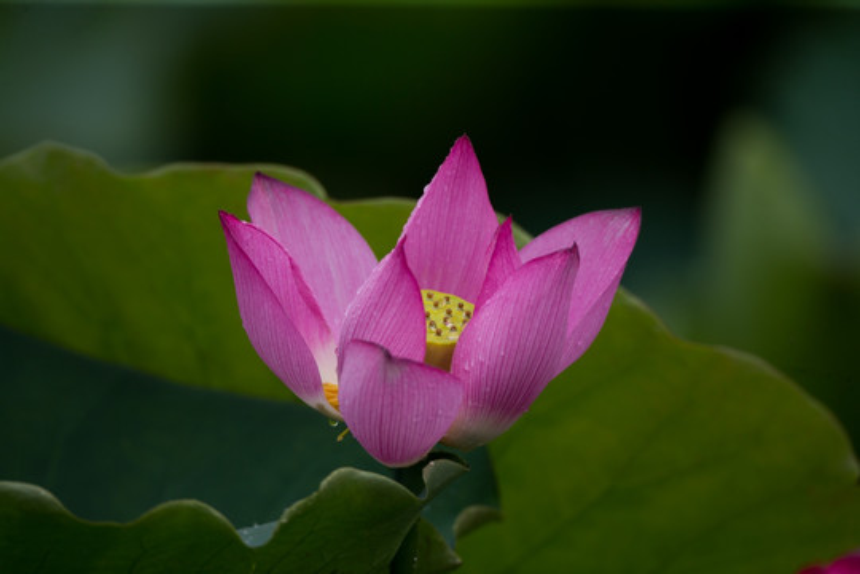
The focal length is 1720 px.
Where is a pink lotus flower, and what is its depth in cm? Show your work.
Pixel: (422, 308)
Edges: (241, 308), (607, 308)
Span in the image = 607 - 241 = 366 px
Physical span ≈ 15.8 cm
Depth = focal length * physical span / span in the image = 1720 * 15.8 / 366 = 74.3 cm
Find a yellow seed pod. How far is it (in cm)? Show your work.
Pixel: (443, 326)
Edges: (438, 367), (446, 294)
Span in the image = sqrt((446 - 438)^2 + (367 - 294)^2) = 73 px
Physical span ≈ 3.5 cm
Depth = focal length * physical span / span in the image = 1720 * 3.5 / 73 = 82.5 cm
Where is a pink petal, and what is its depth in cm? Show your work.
Pixel: (512, 348)
Edges: (462, 447), (574, 246)
Span in the image = sqrt((574 - 462)^2 + (447 - 246)^2) = 230 px
Physical span ≈ 9.7 cm
Depth = focal length * physical span / span in the image = 1720 * 9.7 / 230 = 72.5 cm
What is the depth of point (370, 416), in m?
0.712
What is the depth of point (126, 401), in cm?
103.5
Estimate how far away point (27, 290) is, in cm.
107.7
